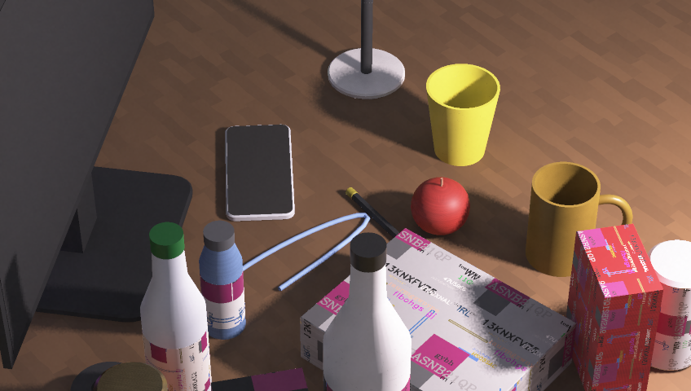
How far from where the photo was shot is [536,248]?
6.111 feet

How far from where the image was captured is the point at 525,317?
1.749 m

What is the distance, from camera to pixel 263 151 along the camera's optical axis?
2007 mm

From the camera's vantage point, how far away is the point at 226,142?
6.628ft

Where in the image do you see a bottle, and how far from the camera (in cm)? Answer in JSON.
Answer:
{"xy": [222, 281], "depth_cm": 175.1}

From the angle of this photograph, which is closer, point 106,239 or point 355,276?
point 355,276

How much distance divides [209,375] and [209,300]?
0.099m

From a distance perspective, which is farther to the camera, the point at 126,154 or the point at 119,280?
the point at 126,154

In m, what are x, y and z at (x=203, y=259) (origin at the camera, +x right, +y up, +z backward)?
(-0.138, -0.062, -1.749)

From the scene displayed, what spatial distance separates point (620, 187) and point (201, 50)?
532 millimetres

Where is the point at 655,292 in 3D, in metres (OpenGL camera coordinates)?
(0.284, -0.089, -1.655)

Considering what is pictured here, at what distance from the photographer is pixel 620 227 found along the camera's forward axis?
171.4cm

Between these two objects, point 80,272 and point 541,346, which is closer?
point 541,346

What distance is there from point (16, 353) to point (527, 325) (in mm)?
485

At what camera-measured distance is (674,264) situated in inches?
67.40

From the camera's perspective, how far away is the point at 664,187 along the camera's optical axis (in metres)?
1.975

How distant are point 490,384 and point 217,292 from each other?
283mm

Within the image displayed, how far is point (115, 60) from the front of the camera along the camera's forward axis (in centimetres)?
188.9

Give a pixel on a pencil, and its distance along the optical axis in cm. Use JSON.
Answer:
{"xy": [371, 212], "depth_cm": 193.3}
